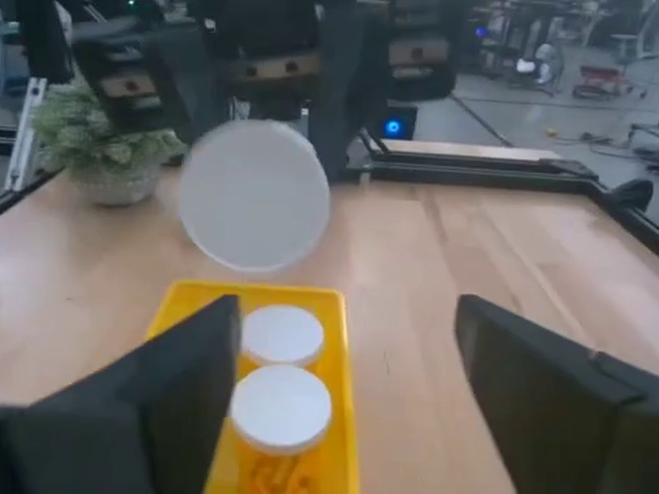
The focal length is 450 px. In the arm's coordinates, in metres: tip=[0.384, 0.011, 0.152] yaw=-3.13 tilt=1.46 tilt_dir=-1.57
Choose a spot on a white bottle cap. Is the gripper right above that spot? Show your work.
White bottle cap: at (280, 404)
Spot straight below the gripper: below the image
Error right in the image ~ -0.018 m
Error up in the image ~ 0.055 m
Image right, in the arm's axes = (cos(yaw), sin(yaw)) = (cos(-3.13), sin(-3.13)) = (-1.000, -0.012)
Image up, in the arm's axes = (-sin(yaw), cos(yaw)) = (0.012, -1.000)
Move = error right * image right + error up * image up = -0.018 * (-1.000, -0.012) + 0.055 * (0.012, -1.000) = (0.019, -0.055) m
Goal = tip + move = (0.384, 0.011) + (0.019, -0.055) = (0.403, -0.044) m
Distance to move = sqrt(0.019**2 + (-0.055)**2) = 0.058 m
Lined up (within 0.02 m)? 0.058 >= 0.02, so no
